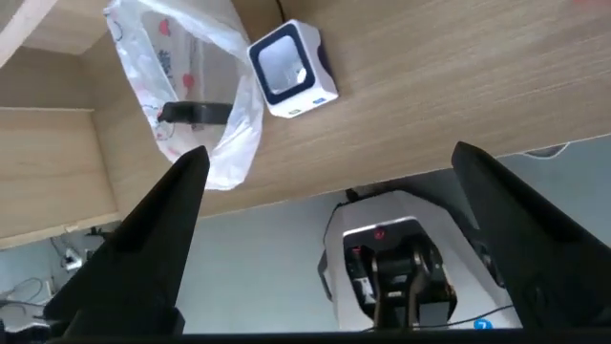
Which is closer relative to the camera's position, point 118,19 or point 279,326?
point 118,19

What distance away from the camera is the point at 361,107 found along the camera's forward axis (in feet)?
1.414

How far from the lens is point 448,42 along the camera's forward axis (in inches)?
14.55

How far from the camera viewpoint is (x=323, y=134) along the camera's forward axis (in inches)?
18.27

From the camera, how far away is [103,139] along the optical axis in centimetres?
76.1

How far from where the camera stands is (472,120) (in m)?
0.367

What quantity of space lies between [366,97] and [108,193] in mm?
717

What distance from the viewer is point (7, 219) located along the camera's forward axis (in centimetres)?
64.5

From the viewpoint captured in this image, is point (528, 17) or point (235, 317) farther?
point (235, 317)

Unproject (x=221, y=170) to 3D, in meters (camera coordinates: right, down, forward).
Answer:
(-0.136, 0.000, 0.506)

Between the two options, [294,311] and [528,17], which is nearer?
[528,17]

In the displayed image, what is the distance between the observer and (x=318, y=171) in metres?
0.475

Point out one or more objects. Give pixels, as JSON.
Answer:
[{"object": "bag", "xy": [143, 38]}]

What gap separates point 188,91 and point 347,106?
319 mm

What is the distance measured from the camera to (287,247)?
4.777ft

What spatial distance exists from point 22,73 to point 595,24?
3.254 ft

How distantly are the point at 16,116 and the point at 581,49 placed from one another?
0.968 meters

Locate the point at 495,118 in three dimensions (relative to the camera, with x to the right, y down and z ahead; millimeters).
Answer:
(218, -60, 355)
